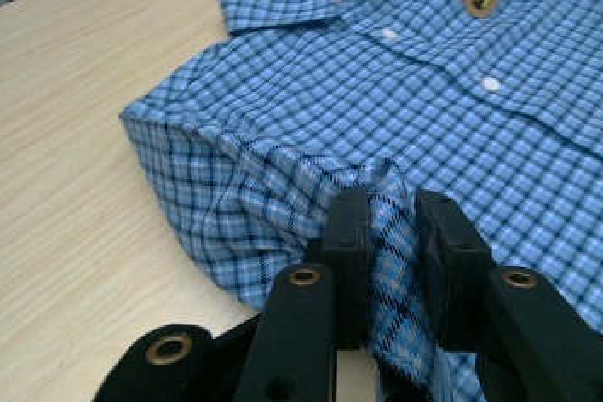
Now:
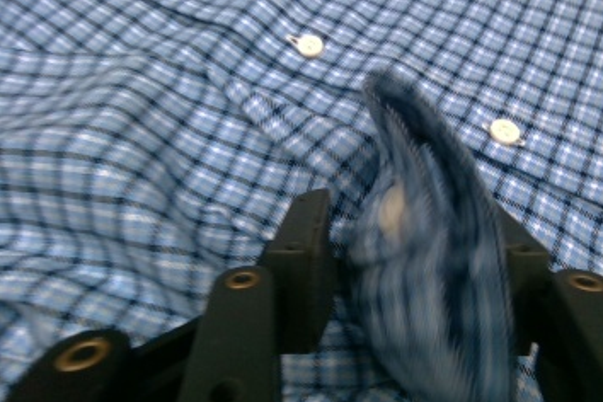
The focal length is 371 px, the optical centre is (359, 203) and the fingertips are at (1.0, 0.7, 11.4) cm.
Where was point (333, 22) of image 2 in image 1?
[505, 73]
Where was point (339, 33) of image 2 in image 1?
[509, 79]
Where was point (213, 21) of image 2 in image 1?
[429, 62]
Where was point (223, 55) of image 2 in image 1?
[435, 83]
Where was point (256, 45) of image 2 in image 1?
[456, 80]
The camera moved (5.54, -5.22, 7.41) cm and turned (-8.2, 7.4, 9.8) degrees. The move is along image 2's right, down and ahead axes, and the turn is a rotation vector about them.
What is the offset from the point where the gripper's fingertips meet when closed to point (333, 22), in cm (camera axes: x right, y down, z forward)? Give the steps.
In image 1: (505, 73)
Lens distortion: small
Corrected for the turn = (505, 73) rotated by (8.2, -7.4, -9.8) degrees = (431, -4)
Shift in x = 431 - 333 = 98 px
Pixels from centre = 431 - 359 = 72 px
Depth = (focal length * move right - pixels from centre * move ahead) / shift = (371 * 5.54 - 72 * 7.41) / 98 = (2055.34 - 533.52) / 98 = 1521.82 / 98 = 15.5 cm
Right of the camera = (x - centre x) * depth / focal length = (333 - 359) * 15.5 / 371 = -1.1 cm
Down from the camera = (y - centre y) * depth / focal length = (22 - 203) * 15.5 / 371 = -7.6 cm
From the fingertips = (right, down, depth) - fingertips = (-1.1, -7.6, 15.5) - (1.0, 0.7, 11.4) = (-2.1, -8.3, 4.1) cm
If I closed now, would that point be between the fingertips? no
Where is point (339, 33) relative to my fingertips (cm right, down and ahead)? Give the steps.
In image 1: (509, 79)
Lens distortion: small
Corrected for the turn = (509, 79) rotated by (8.2, -7.4, -9.8) degrees = (436, 2)
Shift in x = 436 - 339 = 97 px
Pixels from centre = 436 - 359 = 77 px
Depth = (focal length * move right - pixels from centre * move ahead) / shift = (371 * 5.54 - 77 * 7.41) / 97 = (2055.34 - 570.57) / 97 = 1484.77 / 97 = 15.3 cm
Right of the camera = (x - centre x) * depth / focal length = (339 - 359) * 15.3 / 371 = -0.8 cm
Down from the camera = (y - centre y) * depth / focal length = (33 - 203) * 15.3 / 371 = -7.0 cm
From the fingertips = (right, down, depth) - fingertips = (-0.8, -7.0, 15.3) - (1.0, 0.7, 11.4) = (-1.8, -7.7, 3.9) cm
If I closed now, would that point be between the fingertips? no
